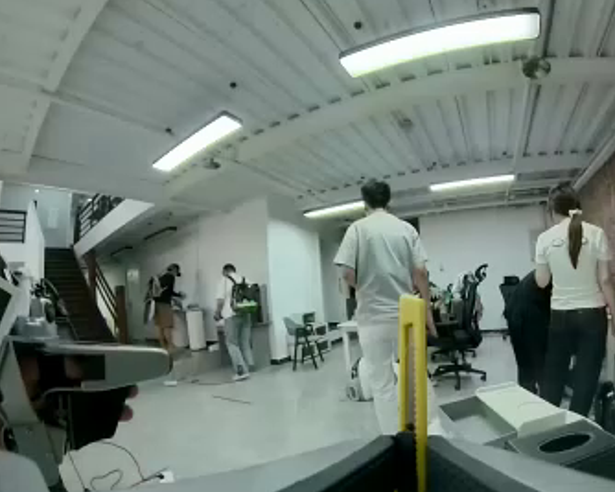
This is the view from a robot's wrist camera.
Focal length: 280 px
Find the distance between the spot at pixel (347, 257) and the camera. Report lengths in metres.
1.52 metres.

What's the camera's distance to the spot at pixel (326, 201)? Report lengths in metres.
5.18 metres.

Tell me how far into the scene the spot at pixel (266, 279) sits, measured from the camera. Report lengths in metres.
4.82 metres.

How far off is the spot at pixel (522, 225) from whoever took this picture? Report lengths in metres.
4.30 metres.

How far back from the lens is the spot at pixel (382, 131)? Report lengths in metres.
3.26 metres.

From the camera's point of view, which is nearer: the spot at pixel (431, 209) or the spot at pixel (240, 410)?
The spot at pixel (240, 410).

